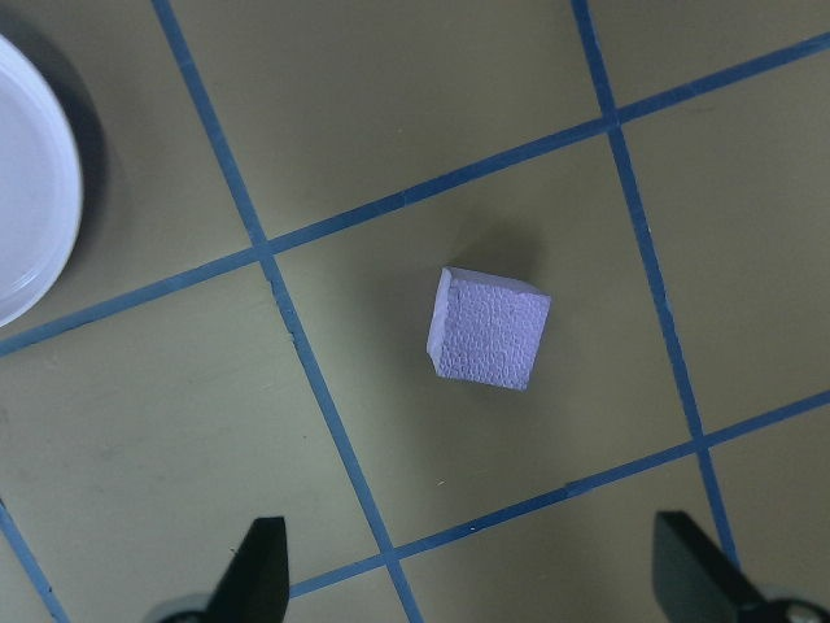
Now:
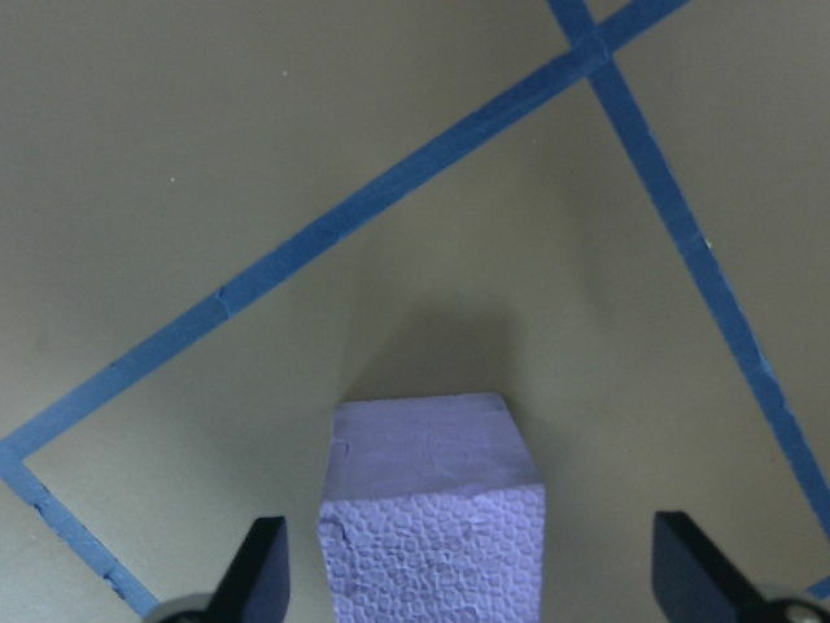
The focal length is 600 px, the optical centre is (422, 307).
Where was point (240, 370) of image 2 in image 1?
[401, 235]
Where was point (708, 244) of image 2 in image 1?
[649, 230]
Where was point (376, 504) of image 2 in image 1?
[476, 285]
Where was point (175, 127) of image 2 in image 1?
[409, 107]
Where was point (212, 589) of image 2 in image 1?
[345, 357]
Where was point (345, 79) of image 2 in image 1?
[494, 105]
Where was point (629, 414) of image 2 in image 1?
[591, 313]
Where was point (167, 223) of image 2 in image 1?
[390, 151]
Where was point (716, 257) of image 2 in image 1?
[652, 238]
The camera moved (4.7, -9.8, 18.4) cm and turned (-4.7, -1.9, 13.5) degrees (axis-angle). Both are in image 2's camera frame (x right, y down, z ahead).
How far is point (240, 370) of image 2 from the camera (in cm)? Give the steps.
In image 1: (401, 235)
Lens distortion: small
Without the rotation = (401, 235) rotated by (4.7, 1.9, -13.5) degrees = (398, 190)
Disparity in y = 190 - 370 = -180 px
Pixels from centre = 190 - 307 = -117 px
Depth = (focal length * move down - pixels from centre * move ahead) / disparity = (600 * (-9.8) - (-117) * 18.4) / (-180) = (-5880 - (-2152.8)) / (-180) = -3727.2 / (-180) = 20.7 cm
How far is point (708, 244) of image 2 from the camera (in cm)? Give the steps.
In image 1: (649, 230)
Lens distortion: small
Without the rotation = (649, 230) rotated by (4.7, 1.9, -13.5) degrees = (645, 123)
Disparity in y = 123 - 244 = -121 px
Pixels from centre = 123 - 307 = -184 px
Depth = (focal length * move down - pixels from centre * move ahead) / disparity = (600 * (-9.8) - (-184) * 18.4) / (-121) = (-5880 - (-3385.6)) / (-121) = -2494.4 / (-121) = 20.6 cm
